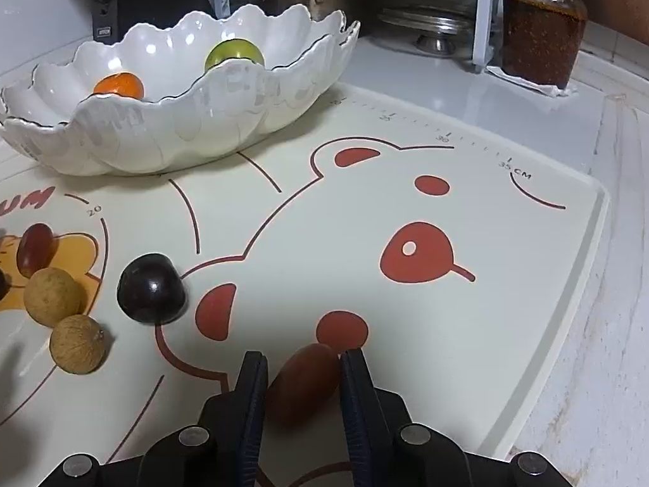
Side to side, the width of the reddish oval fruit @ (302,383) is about 0.8 inches.
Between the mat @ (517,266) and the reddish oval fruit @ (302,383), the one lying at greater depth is the mat.
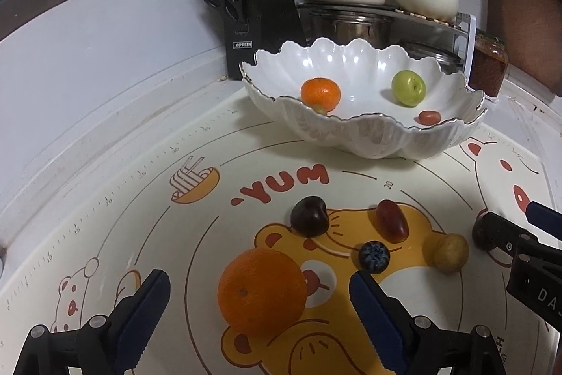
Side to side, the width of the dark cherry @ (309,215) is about 1.0 inches.
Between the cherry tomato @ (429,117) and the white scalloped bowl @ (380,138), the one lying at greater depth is the cherry tomato.
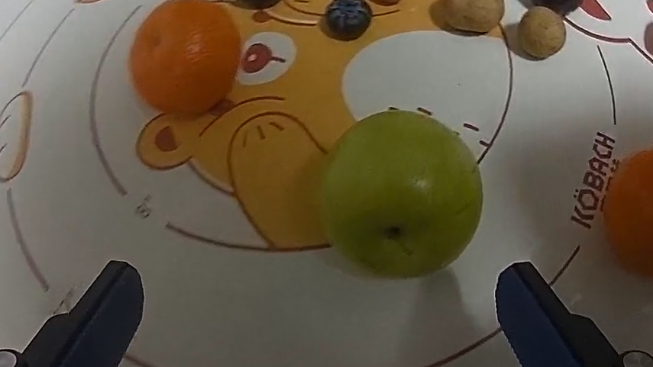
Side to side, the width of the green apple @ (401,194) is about 1.8 inches.
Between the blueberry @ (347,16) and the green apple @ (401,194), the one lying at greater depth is the blueberry.
